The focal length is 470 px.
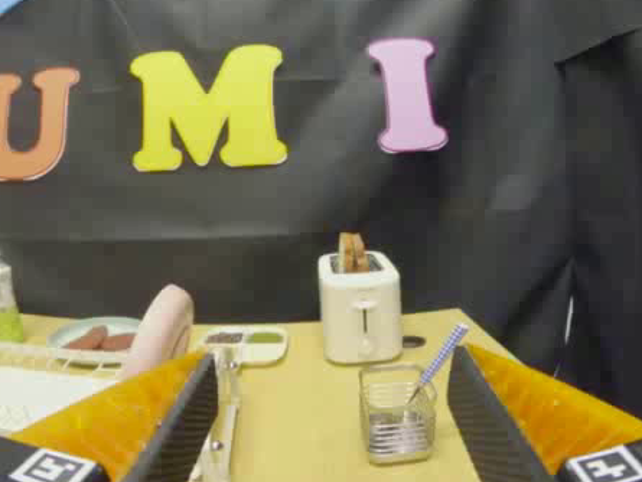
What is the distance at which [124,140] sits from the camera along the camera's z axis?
96.0 cm

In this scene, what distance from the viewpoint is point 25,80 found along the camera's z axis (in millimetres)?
899

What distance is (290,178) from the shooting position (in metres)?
1.008

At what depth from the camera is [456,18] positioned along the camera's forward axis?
3.096 feet

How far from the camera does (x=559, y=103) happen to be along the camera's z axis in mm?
987

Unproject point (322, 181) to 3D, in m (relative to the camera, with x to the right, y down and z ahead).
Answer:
(0.003, -0.149, 1.011)

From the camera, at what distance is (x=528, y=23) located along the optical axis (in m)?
0.956

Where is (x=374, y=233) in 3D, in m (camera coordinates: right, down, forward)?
(0.119, -0.019, 1.041)

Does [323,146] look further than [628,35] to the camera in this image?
Yes

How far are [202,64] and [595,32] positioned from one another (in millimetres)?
892

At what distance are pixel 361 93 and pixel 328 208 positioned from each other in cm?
30.7

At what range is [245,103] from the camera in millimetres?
980

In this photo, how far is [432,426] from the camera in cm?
44.2

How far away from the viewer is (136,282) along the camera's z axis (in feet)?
3.298

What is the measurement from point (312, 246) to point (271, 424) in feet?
1.823

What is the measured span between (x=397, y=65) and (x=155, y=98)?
1.849ft

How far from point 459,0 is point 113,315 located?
1.195 metres

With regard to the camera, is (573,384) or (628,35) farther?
(573,384)

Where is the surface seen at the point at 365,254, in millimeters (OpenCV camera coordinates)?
(75, 27, 781)

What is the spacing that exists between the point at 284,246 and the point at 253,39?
542mm

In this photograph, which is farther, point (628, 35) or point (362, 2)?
point (362, 2)
